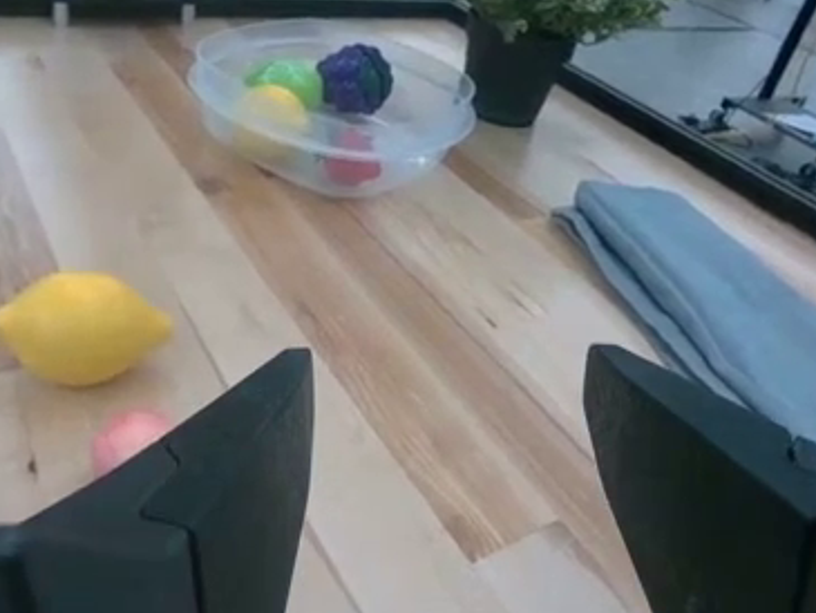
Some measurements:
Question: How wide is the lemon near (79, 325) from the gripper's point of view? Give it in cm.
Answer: 4.5 centimeters.

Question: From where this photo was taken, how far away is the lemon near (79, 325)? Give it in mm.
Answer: 260 millimeters.

